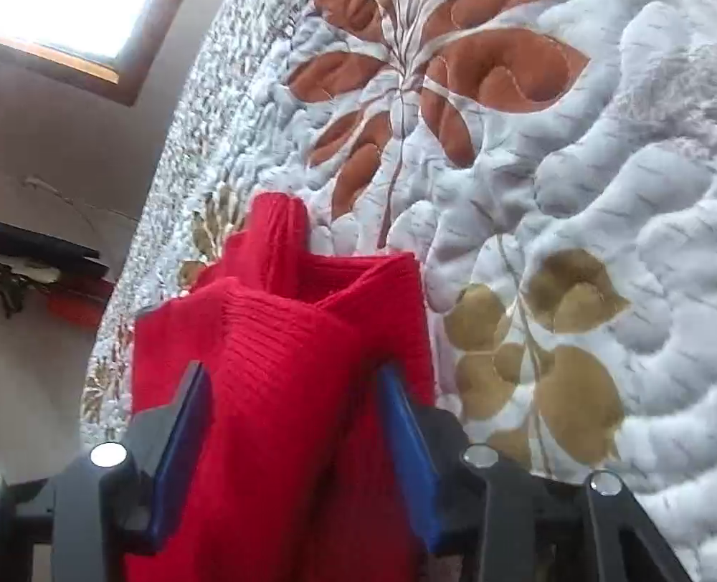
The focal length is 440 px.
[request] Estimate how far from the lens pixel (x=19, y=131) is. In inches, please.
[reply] 70.6 in.
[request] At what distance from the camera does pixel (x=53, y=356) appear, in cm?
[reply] 207.0 cm.
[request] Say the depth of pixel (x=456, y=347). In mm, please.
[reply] 118 mm.
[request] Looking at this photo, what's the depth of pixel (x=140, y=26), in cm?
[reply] Estimated at 155.9 cm.
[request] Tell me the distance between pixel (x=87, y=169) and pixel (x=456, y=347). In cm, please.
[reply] I'd say 271.5 cm.
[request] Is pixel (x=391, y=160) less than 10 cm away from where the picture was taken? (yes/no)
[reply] No
